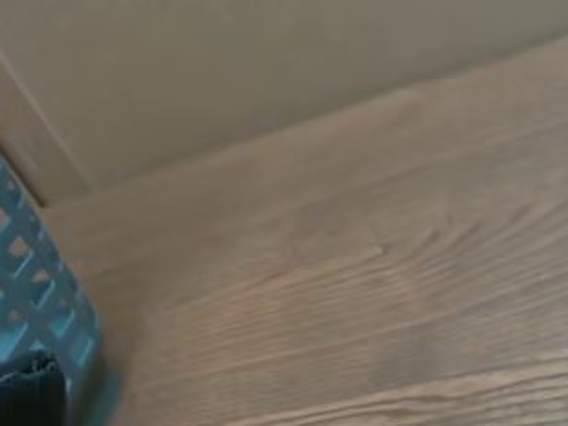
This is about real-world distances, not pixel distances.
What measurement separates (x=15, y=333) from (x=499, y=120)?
37.0 cm

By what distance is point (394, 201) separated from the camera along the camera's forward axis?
1.463ft

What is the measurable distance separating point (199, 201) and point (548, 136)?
33.4cm

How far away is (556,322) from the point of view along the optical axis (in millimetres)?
291

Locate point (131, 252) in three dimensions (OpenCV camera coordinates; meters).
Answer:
(-0.136, 0.035, 0.575)

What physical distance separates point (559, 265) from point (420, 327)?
86 mm

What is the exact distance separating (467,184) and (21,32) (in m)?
0.526

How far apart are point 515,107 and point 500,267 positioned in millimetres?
194

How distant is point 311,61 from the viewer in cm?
62.7

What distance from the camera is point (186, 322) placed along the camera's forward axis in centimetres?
44.3

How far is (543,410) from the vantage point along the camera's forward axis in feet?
0.846

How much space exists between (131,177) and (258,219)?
30.0 cm

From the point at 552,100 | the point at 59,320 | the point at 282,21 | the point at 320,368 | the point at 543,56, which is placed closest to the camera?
the point at 320,368

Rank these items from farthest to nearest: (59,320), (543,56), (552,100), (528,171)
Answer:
(543,56)
(552,100)
(528,171)
(59,320)

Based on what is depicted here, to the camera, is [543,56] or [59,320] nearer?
[59,320]

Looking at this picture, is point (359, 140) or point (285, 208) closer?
point (285, 208)

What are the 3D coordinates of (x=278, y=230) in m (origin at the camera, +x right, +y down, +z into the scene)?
(-0.002, 0.013, 0.487)

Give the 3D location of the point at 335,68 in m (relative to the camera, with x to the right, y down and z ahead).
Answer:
(0.056, -0.153, 0.625)

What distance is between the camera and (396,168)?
1.581 feet

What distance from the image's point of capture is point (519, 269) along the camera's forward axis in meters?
0.331

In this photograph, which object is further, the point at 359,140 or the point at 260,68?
the point at 260,68

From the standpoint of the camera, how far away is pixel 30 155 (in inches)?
30.77

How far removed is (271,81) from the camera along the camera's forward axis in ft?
2.134
